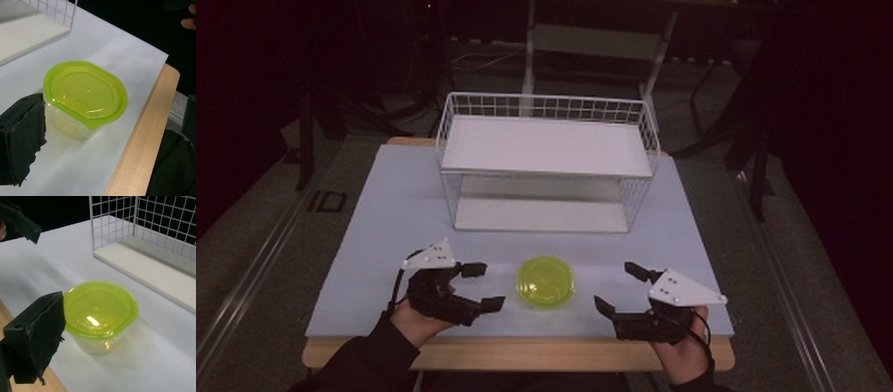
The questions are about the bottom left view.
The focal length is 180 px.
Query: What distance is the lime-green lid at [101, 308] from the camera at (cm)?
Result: approximately 25.1 cm
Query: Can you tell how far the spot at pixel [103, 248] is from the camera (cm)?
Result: approximately 46.2 cm
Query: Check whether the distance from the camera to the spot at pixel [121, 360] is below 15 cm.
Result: no
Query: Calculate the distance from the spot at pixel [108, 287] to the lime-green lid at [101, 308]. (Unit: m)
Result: approximately 0.034 m
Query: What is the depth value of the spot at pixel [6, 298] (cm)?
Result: approximately 34.9 cm
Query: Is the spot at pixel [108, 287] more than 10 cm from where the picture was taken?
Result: yes
